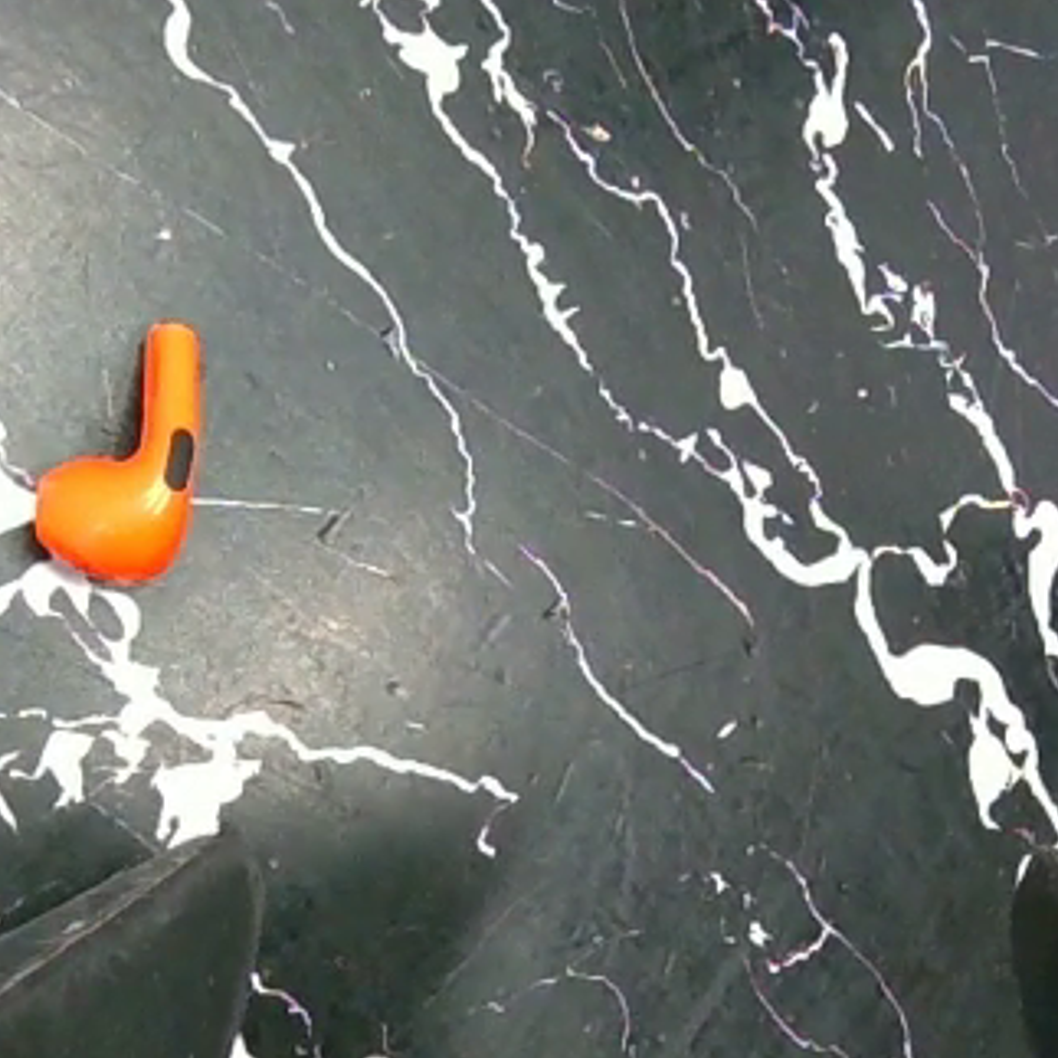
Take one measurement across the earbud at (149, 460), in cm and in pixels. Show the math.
Real size ≈ 2.5 cm
Edges: (73, 565), (201, 391)
Size in pixels = √((201 - 73)² + (565 - 391)²) = 216 px
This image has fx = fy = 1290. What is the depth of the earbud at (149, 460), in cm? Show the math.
Depth = focal length × real size / size in pixels = 1290 × 2.5 / 216 = 14.9 cm
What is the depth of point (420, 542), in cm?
18.2
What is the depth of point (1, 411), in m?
0.15
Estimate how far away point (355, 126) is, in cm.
17.4
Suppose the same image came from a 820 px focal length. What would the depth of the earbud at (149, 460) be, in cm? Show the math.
Depth = focal length × real size / size in pixels = 820 × 2.5 / 216 = 9.5 cm
